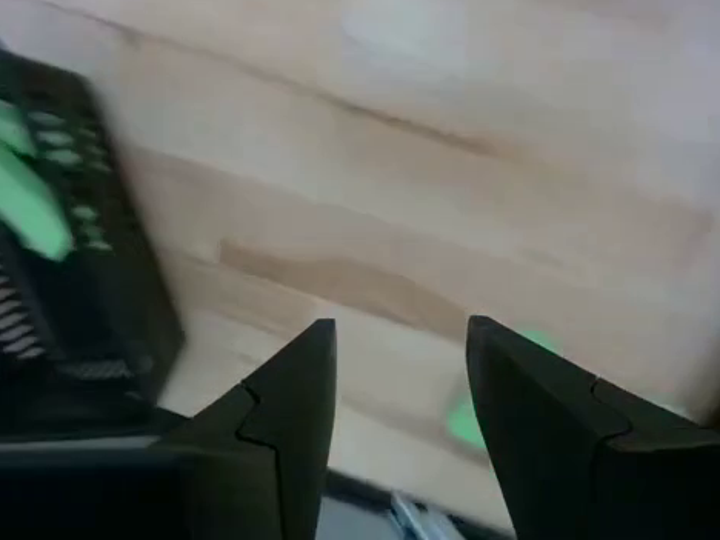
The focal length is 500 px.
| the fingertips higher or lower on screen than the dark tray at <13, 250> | lower |
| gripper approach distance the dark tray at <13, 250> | 13.5 cm |
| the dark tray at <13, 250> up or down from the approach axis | down |
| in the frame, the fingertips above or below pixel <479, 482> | above |
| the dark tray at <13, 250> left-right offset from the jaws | 18.4 cm to the left |
